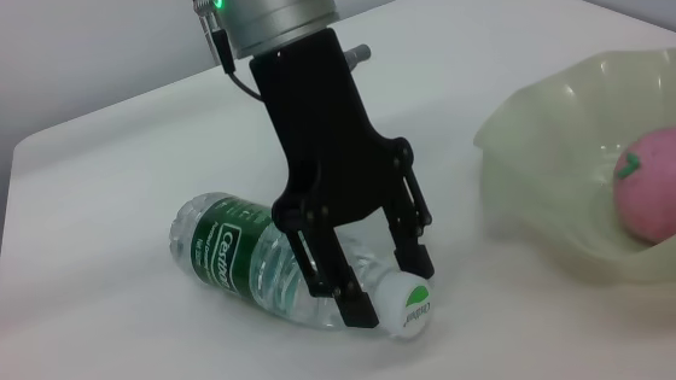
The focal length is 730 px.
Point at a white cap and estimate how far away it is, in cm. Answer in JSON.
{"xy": [401, 298], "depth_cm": 37.4}
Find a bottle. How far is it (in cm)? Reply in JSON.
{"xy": [226, 243], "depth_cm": 43.8}
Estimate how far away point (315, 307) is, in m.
0.407
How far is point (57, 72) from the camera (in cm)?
82.9
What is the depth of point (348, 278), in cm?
35.5
